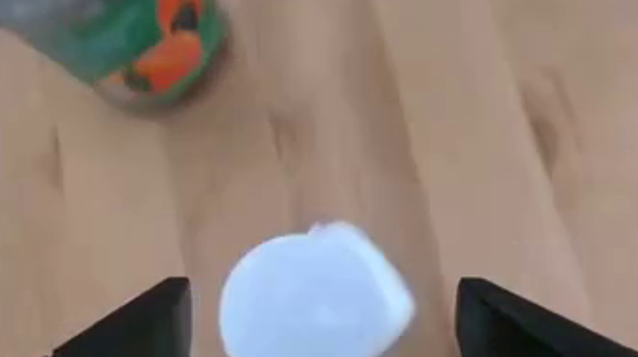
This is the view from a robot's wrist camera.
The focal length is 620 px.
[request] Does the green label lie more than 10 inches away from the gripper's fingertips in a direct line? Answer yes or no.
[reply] no
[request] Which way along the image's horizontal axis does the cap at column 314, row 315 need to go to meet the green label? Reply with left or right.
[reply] left
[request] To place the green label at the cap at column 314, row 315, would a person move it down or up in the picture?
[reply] down
